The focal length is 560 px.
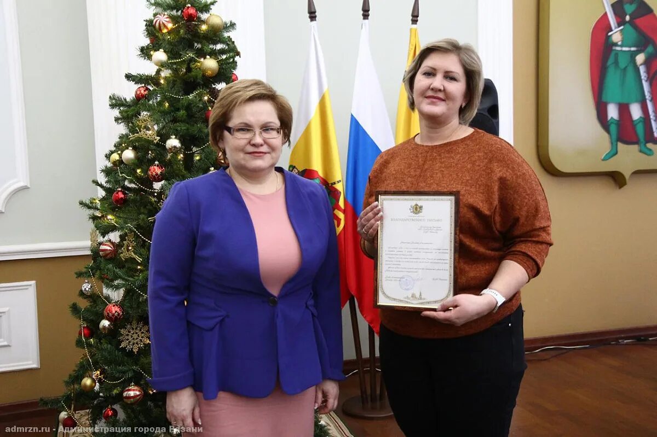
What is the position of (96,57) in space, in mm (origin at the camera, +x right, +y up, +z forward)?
(-1179, 821, 2854)

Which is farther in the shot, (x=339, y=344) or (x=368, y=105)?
(x=368, y=105)

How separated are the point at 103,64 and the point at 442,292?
2.29 meters

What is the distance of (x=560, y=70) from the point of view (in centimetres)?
375

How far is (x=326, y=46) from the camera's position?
3369mm

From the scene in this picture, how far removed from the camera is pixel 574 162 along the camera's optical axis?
3.81 m

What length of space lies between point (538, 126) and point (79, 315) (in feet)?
10.0

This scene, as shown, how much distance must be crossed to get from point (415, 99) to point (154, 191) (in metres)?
1.21

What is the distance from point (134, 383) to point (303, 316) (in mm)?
1051

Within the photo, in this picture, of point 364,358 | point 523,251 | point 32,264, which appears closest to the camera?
point 523,251

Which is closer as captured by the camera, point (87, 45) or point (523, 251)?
point (523, 251)

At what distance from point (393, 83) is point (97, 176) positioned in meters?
1.83

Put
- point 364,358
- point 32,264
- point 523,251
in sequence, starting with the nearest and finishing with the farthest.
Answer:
point 523,251 < point 32,264 < point 364,358

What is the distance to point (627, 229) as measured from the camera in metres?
4.08

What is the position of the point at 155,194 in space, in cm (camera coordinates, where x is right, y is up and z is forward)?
(-68, 10, 221)

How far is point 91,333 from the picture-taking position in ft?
7.29

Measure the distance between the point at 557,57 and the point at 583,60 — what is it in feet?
0.72

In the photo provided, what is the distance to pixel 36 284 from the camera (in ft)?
9.66

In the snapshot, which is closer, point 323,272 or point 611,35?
point 323,272

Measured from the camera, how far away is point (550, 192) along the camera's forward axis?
12.8ft

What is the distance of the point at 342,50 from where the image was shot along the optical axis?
3391mm

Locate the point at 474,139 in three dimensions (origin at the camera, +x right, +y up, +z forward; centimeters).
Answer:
(37, 20, 141)

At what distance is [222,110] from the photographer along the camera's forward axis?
136cm
